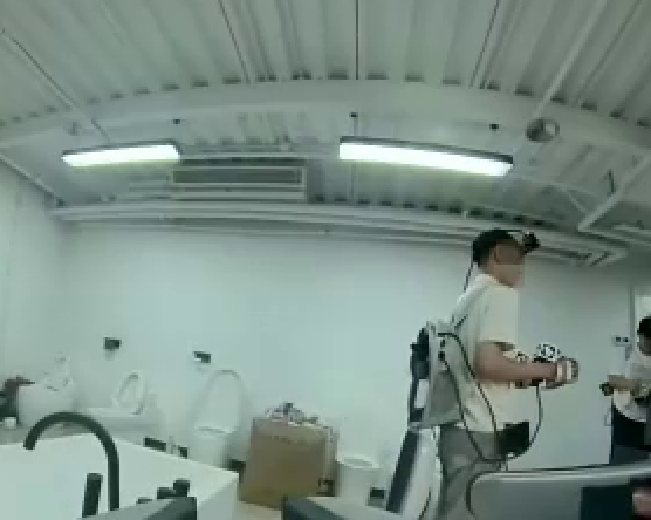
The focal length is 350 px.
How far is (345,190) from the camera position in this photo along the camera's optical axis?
4188 millimetres

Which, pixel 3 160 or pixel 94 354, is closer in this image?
pixel 3 160

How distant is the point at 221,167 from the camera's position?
3.529 metres

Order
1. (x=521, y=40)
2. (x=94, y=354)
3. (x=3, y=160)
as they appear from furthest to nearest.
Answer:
(x=94, y=354)
(x=3, y=160)
(x=521, y=40)

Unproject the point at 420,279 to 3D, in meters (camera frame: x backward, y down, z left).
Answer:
(-4.086, 0.211, -1.075)

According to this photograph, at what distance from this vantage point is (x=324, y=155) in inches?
128.19

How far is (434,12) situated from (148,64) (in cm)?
208.4

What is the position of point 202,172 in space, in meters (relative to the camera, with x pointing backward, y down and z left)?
(-3.572, -0.949, 1.247)

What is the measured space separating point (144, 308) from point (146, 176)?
1671mm

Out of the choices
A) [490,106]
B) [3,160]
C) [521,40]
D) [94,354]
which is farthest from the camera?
[94,354]

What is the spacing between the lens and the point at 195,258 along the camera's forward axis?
425.0cm

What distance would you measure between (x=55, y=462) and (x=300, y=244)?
137.90 inches

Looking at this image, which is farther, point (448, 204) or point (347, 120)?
point (448, 204)

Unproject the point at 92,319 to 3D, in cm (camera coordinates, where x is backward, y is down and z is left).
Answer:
(-401.8, 72.4, 307.4)

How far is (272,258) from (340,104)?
2076 mm

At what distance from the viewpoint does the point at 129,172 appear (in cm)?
397.2

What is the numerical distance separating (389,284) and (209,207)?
7.231 ft

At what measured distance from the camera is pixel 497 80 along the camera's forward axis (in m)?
2.503

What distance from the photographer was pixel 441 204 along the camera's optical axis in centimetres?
421.3

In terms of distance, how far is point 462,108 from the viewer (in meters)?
2.578

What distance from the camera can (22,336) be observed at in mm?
3512

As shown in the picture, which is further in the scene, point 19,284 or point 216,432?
point 19,284

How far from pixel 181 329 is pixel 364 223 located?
2435 mm
